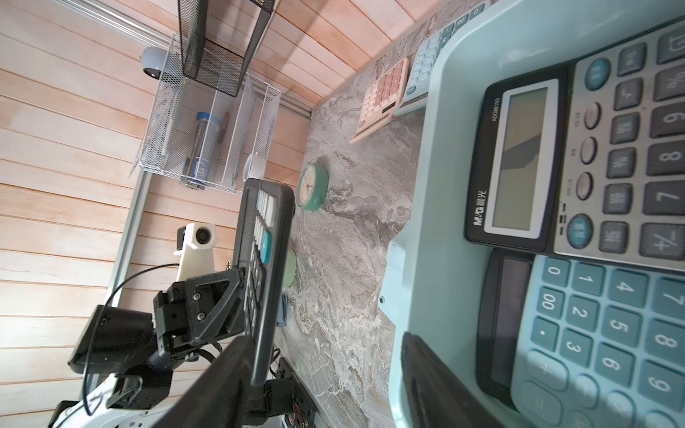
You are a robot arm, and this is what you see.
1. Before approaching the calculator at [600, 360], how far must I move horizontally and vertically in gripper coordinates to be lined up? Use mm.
right by 160 mm; down by 49 mm
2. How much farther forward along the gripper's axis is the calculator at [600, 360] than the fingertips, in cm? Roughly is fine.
3 cm
